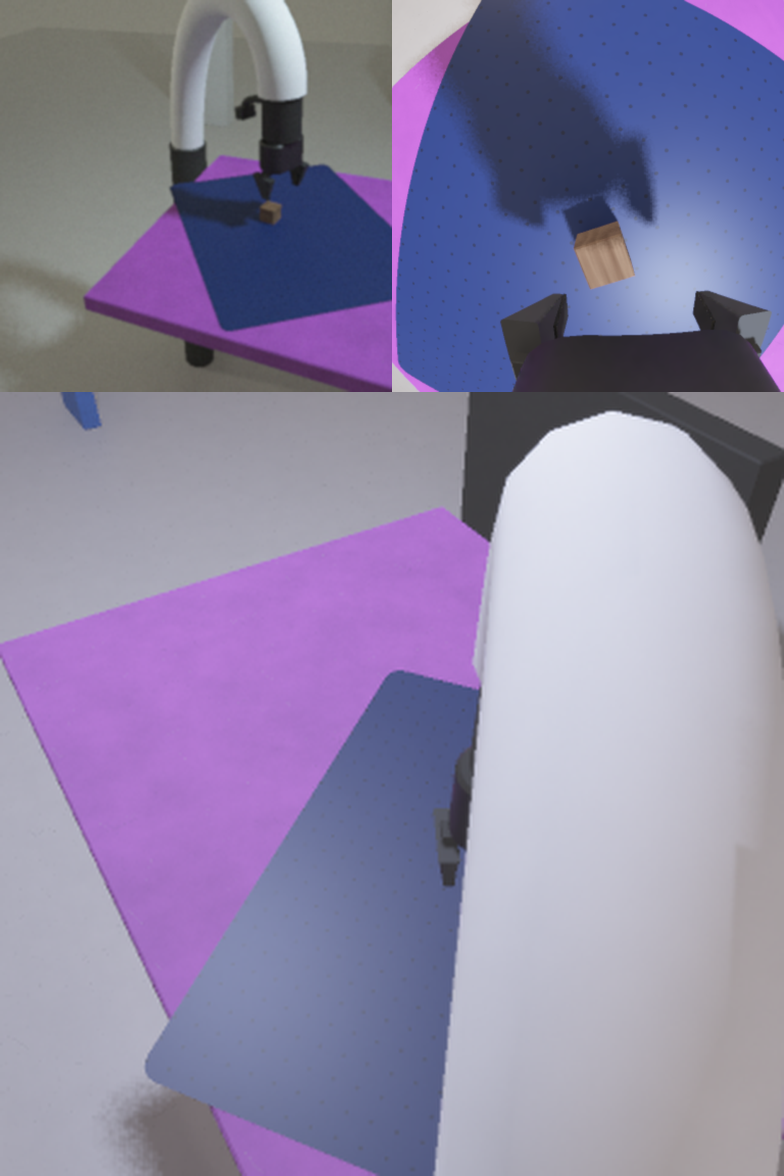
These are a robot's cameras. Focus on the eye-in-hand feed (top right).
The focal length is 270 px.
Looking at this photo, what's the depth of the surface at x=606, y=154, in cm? Approx. 17.6 cm
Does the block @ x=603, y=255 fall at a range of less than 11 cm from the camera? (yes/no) No
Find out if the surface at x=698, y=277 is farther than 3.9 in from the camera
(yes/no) Yes
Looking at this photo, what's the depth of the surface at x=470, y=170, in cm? Approx. 18.2 cm
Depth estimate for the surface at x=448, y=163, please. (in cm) Approx. 18.2 cm
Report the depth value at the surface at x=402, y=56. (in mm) Approx. 830 mm
